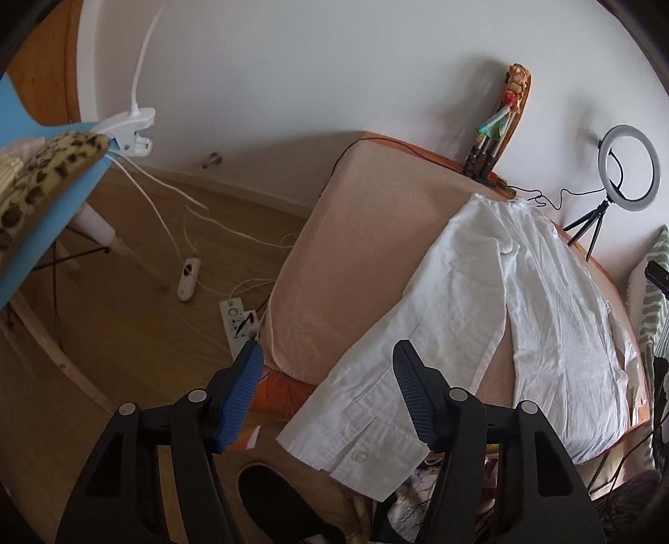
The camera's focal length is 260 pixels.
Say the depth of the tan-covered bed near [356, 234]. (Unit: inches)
11.2 in
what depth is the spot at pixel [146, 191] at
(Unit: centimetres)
77.5 cm
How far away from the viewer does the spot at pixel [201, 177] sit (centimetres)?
81.1 cm
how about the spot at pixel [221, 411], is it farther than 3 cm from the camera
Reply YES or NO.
YES
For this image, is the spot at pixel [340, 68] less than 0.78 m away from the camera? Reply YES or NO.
YES
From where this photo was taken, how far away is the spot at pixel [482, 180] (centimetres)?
50.7 cm
